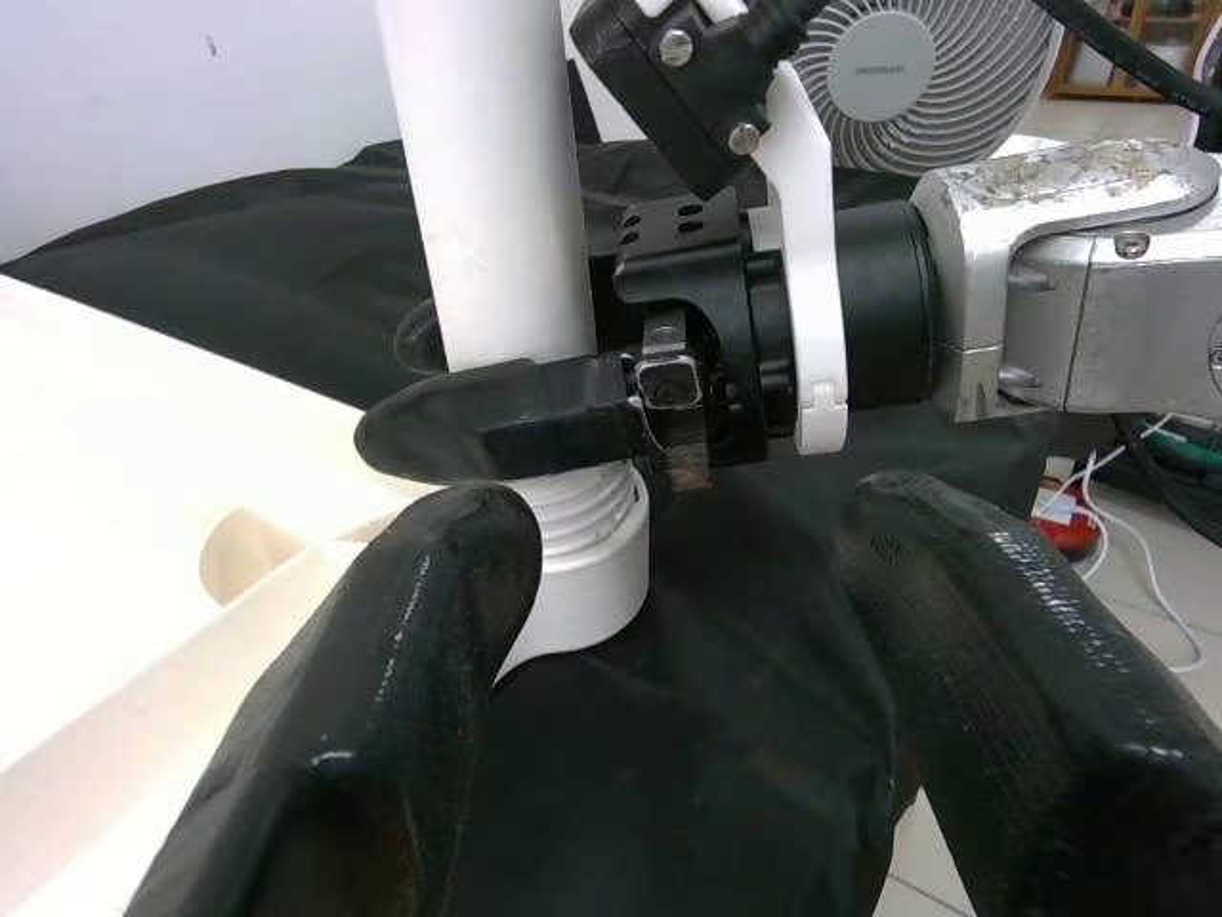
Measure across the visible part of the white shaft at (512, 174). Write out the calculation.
Physical size ≈ 3.4 cm
Endpoints: (413, 186), (576, 167)
Apparent size = √((576 − 413)² + (186 − 167)²) = 164 px
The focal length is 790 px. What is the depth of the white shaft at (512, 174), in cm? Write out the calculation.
Depth = focal length × physical size / apparent size = 790 × 3.4 / 164 = 16.4 cm
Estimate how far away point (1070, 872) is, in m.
0.061
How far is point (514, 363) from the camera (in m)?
0.167
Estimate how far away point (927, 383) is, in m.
0.171
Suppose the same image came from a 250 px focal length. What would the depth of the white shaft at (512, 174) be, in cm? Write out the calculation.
Depth = focal length × physical size / apparent size = 250 × 3.4 / 164 = 5.2 cm
